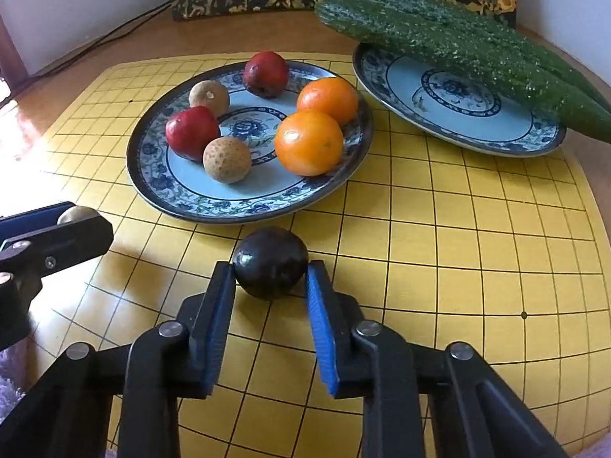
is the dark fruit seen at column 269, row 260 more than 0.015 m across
yes
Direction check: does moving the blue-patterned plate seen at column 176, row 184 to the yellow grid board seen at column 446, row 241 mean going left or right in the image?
right
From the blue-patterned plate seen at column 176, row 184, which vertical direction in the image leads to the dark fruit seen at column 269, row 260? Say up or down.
down
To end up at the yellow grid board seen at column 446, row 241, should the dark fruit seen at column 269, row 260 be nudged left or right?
right
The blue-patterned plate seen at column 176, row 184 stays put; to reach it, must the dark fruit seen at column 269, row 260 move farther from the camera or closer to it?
farther
